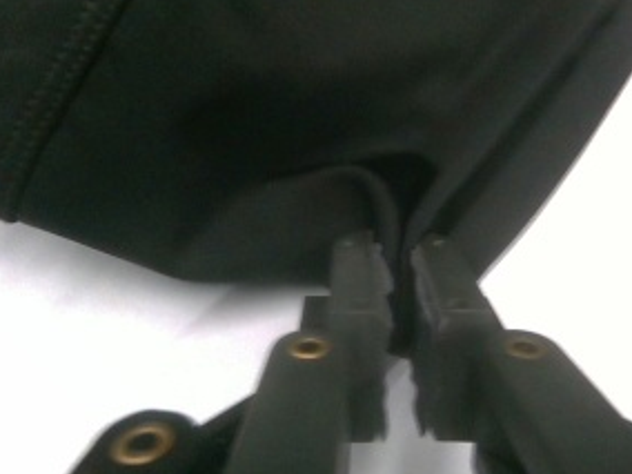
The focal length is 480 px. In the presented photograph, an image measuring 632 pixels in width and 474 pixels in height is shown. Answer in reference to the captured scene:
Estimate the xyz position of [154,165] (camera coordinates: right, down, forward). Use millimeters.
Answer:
(-34, -15, 103)

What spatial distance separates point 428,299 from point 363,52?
0.060 metres

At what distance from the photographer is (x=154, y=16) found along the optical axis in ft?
0.316

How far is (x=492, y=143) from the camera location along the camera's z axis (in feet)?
0.414

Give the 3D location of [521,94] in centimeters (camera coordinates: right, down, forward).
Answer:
(5.7, -3.9, 12.9)

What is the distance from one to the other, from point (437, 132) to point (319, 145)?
0.098 feet

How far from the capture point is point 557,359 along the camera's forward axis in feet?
0.209

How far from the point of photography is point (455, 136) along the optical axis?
0.119 metres

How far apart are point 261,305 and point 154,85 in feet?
0.211

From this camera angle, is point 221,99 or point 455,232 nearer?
point 221,99

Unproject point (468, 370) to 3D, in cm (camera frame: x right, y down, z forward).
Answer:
(2.3, 2.0, 7.2)

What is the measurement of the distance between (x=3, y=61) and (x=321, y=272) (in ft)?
0.264

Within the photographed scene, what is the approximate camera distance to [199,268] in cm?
11.6

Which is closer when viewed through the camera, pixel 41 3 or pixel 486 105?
pixel 41 3

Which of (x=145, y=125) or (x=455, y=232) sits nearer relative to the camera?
(x=145, y=125)

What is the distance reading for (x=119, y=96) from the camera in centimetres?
9.9

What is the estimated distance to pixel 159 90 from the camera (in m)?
0.099

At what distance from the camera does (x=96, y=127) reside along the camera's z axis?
9.9 centimetres

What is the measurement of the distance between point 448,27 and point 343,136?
0.038 meters

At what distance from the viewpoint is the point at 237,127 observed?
105mm

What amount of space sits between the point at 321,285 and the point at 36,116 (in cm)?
7.5
